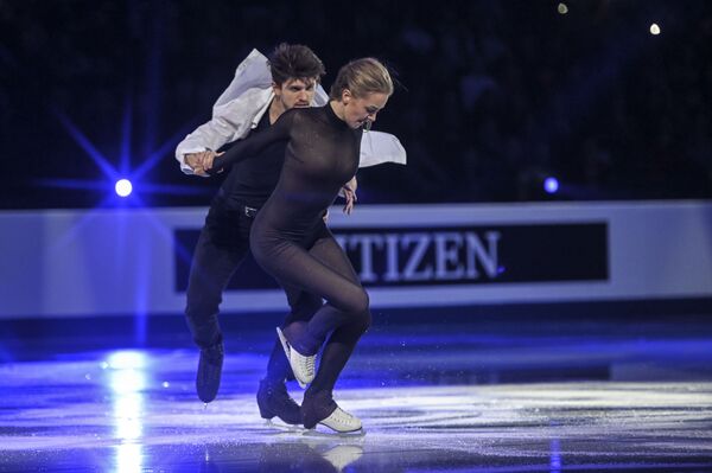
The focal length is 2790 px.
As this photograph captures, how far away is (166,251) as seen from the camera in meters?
21.9

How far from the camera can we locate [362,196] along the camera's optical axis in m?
23.6

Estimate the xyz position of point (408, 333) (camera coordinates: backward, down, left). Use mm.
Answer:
(-21047, 733, -398)

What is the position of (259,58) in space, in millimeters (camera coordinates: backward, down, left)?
(-12016, -766, 416)

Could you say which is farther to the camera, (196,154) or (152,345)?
(152,345)

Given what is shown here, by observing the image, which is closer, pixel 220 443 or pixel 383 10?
pixel 220 443

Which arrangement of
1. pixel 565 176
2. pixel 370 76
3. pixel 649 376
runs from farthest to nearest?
pixel 565 176 → pixel 649 376 → pixel 370 76

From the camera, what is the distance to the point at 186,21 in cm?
2459

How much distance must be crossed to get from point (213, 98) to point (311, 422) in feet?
42.2

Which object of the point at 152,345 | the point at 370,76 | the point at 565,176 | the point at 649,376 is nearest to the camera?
the point at 370,76

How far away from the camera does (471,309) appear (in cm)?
2292

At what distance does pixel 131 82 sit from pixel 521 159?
143 inches

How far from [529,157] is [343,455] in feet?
49.3

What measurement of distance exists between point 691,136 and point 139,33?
552 cm

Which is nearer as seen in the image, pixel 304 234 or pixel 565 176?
pixel 304 234

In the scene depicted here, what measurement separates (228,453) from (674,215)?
14.2 meters

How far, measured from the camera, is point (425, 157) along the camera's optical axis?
966 inches

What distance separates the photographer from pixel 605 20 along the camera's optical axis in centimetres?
2728

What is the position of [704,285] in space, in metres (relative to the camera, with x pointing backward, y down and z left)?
(-24.08, 0.42, -3.00)

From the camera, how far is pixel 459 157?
24.7 m

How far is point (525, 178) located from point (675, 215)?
134cm

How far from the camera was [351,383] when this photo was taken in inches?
592

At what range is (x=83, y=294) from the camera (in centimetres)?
2142
